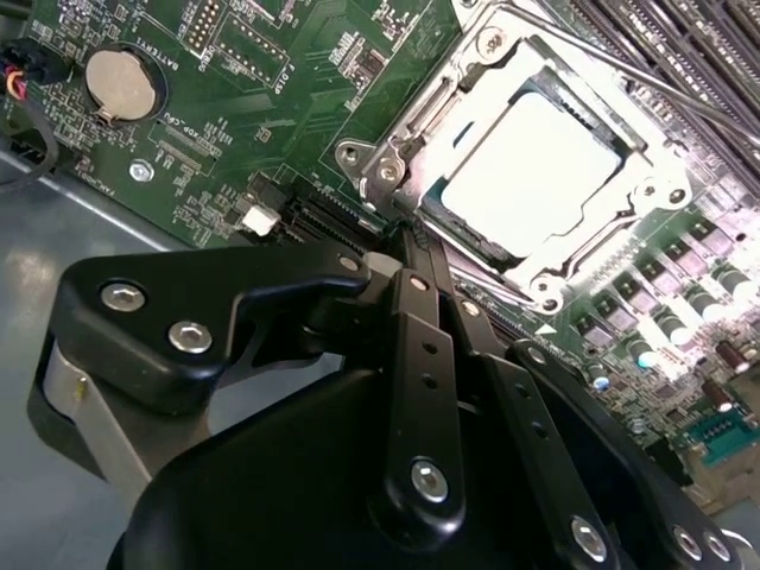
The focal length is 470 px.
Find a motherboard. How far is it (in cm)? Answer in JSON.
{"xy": [226, 71], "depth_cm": 14.0}
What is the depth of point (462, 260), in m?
0.169
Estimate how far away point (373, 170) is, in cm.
15.0
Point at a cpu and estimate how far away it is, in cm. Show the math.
Position in the image: (531, 176)
Edge pixels: (486, 235), (575, 123)
Size in the image = √((575 − 486)² + (235 − 123)²) = 143 px
Actual size ≈ 4.3 cm
Depth = focal length × actual size ÷ size in the image = 470 × 4.3 ÷ 143 = 14.1 cm
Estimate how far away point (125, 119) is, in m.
0.143
